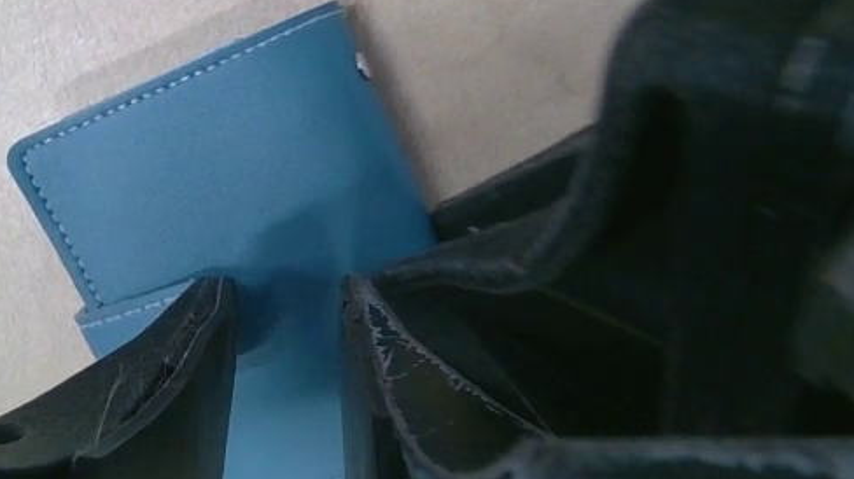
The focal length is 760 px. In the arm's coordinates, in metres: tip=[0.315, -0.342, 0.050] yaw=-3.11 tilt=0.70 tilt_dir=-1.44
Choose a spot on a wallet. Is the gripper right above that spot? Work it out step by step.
Wallet: pixel (233, 175)
Spot straight below the gripper: (295, 269)
Error right in the picture ≈ -0.013 m
Error up in the picture ≈ 0.020 m
Picture right, in the arm's axes = (cos(yaw), sin(yaw)) = (cos(-3.11), sin(-3.11)) = (-1.000, -0.032)
Picture up, in the arm's axes = (-sin(yaw), cos(yaw)) = (0.032, -1.000)
Move = error right × picture right + error up × picture up = -0.013 × (-1.000, -0.032) + 0.020 × (0.032, -1.000) = (0.014, -0.020) m
New position = tip + move = (0.315, -0.342) + (0.014, -0.020) = (0.329, -0.362) m
Length of the move = √(0.014² + (-0.020)²) = 0.024 m
Lined up (within 0.02 m)? 0.024 ≥ 0.02, so no
